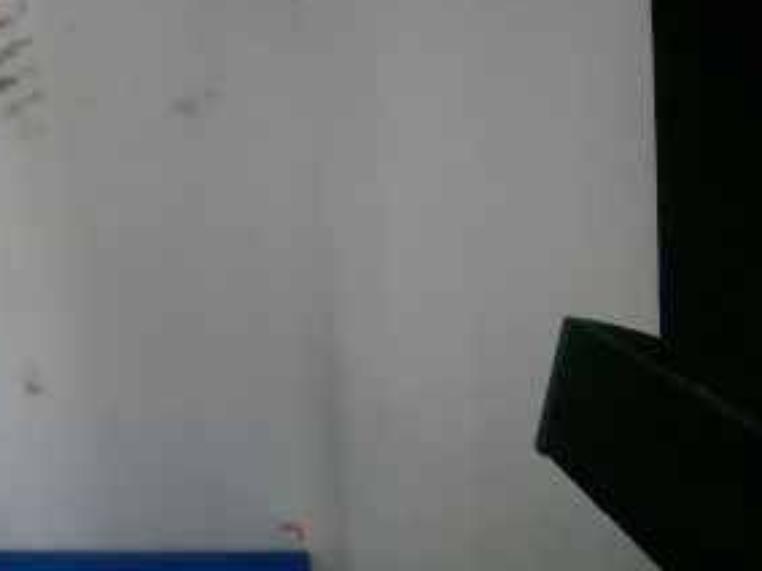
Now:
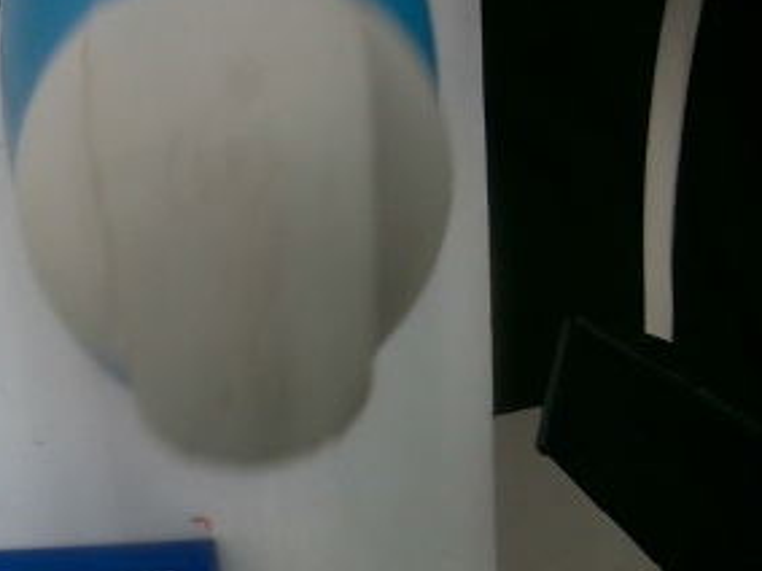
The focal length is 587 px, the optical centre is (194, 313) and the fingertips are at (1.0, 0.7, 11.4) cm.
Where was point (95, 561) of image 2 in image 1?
[173, 568]
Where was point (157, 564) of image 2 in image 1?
out of view
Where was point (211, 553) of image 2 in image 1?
[305, 567]
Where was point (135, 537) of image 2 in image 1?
[219, 544]
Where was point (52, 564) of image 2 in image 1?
[124, 568]
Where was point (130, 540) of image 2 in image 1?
[213, 547]
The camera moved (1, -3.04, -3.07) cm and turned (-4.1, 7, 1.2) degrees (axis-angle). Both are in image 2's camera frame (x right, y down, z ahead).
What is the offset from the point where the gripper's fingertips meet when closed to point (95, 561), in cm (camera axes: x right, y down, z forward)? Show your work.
Same point in image 1: (173, 568)
Lens distortion: small
With the camera's turn undone = (173, 568) rotated by (4.1, -7, -1.2) degrees = (107, 523)
Disparity in y = 523 - 561 = -38 px
Pixels from centre = 523 - 313 = 210 px
Depth = (focal length * move down - pixels from centre * move ahead) / disparity = (587 * (-3.04) - 210 * (-3.07)) / (-38) = (-1784.48 - (-644.7)) / (-38) = -1139.78 / (-38) = 30.0 cm
Right of the camera = (x - centre x) * depth / focal length = (95 - 194) * 30.0 / 587 = -5.1 cm
Down from the camera = (y - centre y) * depth / focal length = (561 - 313) * 30.0 / 587 = 12.7 cm
Offset = (right, down, depth) - fingertips = (-5.1, 12.7, 30.0) - (1.0, 0.7, 11.4) = (-6.1, 12.0, 18.6) cm
If I closed now, would that point be between the fingertips? no
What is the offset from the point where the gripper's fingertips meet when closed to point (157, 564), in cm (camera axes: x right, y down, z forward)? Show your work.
Same point in image 1: out of view, so can't triangulate
Depth by eye ~ 29.0 cm
Right of the camera = (x - centre x) * depth / focal length = (157 - 194) * 29.0 / 587 = -1.8 cm
Down from the camera = (y - centre y) * depth / focal length = (564 - 313) * 29.0 / 587 = 12.4 cm
Offset = (right, down, depth) - fingertips = (-1.8, 12.4, 29.0) - (1.0, 0.7, 11.4) = (-2.8, 11.7, 17.6) cm
If I closed now, would that point be between the fingertips? no
